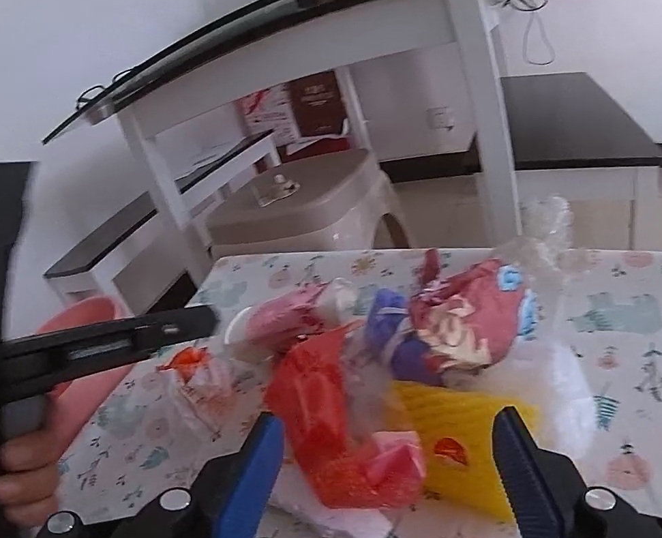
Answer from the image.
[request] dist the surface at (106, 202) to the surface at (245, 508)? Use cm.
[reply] 140.6
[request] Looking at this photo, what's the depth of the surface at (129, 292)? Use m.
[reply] 1.332
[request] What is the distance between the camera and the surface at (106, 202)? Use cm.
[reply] 124.8
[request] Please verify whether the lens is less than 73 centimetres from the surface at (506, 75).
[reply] No
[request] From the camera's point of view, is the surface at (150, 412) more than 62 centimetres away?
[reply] No
